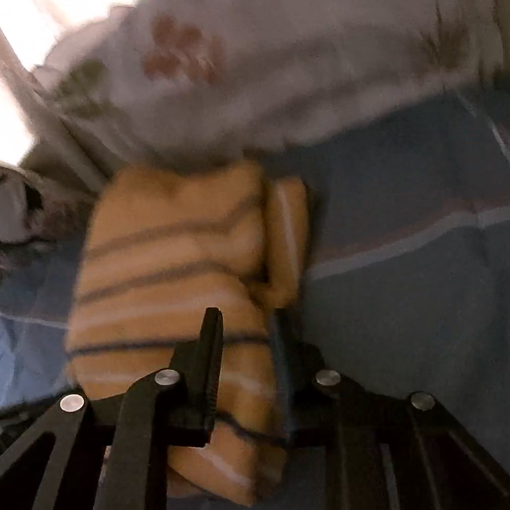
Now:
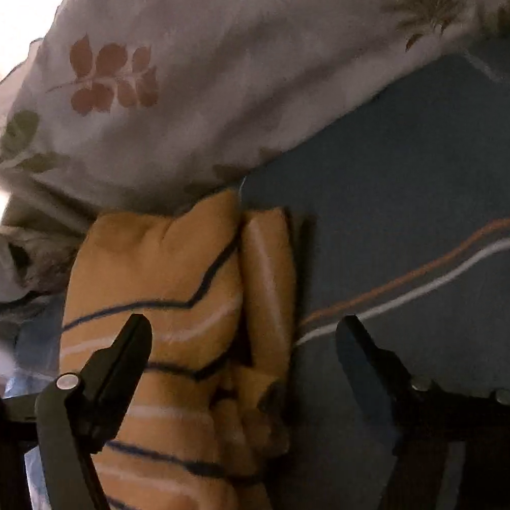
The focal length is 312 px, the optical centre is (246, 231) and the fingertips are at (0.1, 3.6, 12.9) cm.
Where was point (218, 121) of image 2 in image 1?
[261, 108]
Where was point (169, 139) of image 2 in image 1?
[216, 114]
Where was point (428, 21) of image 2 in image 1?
[435, 65]
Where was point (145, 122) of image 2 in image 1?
[200, 96]
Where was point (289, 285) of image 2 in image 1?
[303, 232]
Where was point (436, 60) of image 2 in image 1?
[436, 97]
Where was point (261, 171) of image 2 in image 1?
[282, 156]
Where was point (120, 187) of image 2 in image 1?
[150, 150]
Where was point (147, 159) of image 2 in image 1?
[190, 127]
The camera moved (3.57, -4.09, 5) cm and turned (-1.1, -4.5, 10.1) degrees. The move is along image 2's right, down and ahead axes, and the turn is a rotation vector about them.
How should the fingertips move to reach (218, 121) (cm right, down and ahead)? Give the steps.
In image 1: (261, 108)
Lens distortion: small
With the camera's turn undone = (261, 108) rotated by (1.1, 4.5, -10.1) degrees = (263, 98)
Parallax in x = 263 - 218 = 45 px
Pixels from centre = 263 - 246 = 17 px
Depth = (focal length * move right - pixels from centre * move ahead) / parallax = (312 * 3.57 - 17 * 5) / 45 = (1113.84 - 85) / 45 = 1028.84 / 45 = 22.9 cm
Right of the camera ~ -2.2 cm
Down from the camera ~ -8.5 cm
Offset = (right, down, depth) - fingertips = (-2.2, -8.5, 22.9) - (0.1, 3.6, 12.9) = (-2.3, -12.1, 10.0) cm
Between the fingers? no
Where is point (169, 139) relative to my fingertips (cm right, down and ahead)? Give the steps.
In image 1: (216, 114)
Lens distortion: small
With the camera's turn undone = (216, 114) rotated by (1.1, 4.5, -10.1) degrees = (220, 113)
Parallax in x = 220 - 169 = 51 px
Pixels from centre = 220 - 246 = -26 px
Depth = (focal length * move right - pixels from centre * move ahead) / parallax = (312 * 3.57 - (-26) * 5) / 51 = (1113.84 - (-130)) / 51 = 1243.84 / 51 = 24.4 cm
Right of the camera ~ -6.3 cm
Down from the camera ~ -7.6 cm
Offset = (right, down, depth) - fingertips = (-6.3, -7.6, 24.4) - (0.1, 3.6, 12.9) = (-6.4, -11.2, 11.5) cm
Between the fingers? no
